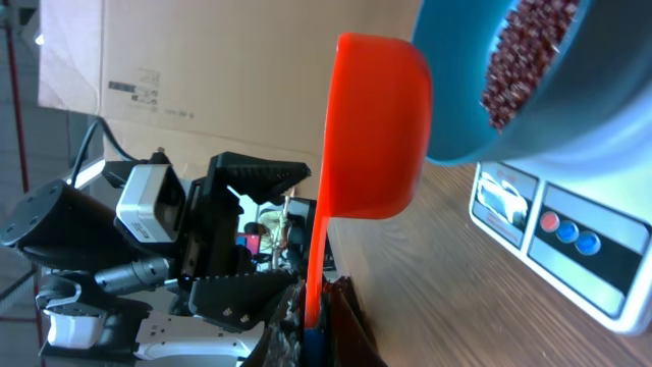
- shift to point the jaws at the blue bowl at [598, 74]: right 11.1cm, up 5.5cm
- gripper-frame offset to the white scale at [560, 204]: right 14.9cm, down 2.8cm, forward 11.2cm
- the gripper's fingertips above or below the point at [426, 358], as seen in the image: above
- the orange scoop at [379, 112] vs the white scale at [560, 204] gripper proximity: the orange scoop
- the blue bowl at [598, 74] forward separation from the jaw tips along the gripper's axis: 6.8cm
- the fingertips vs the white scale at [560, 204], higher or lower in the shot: lower
